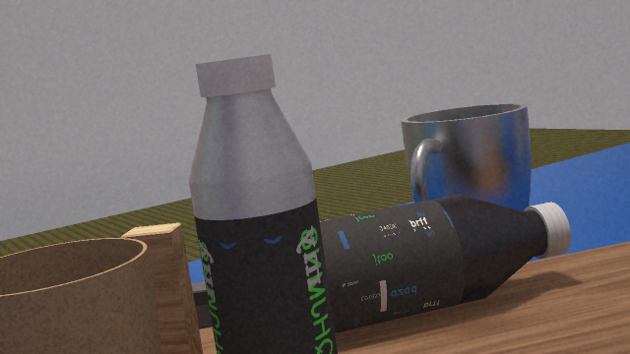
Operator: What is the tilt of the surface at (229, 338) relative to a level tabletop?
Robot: 90 degrees
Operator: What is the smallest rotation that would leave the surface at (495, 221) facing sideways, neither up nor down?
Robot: 35 degrees
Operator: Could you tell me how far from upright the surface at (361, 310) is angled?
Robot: 26 degrees
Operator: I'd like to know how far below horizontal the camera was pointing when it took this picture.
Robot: 9 degrees
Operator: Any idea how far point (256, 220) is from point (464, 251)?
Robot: 5.6 inches
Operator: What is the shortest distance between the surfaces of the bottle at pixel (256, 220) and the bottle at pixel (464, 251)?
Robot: 0.8 inches
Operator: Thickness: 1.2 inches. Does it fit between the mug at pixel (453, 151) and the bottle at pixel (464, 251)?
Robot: yes
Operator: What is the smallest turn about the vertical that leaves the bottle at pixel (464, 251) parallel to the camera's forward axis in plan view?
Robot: 76 degrees
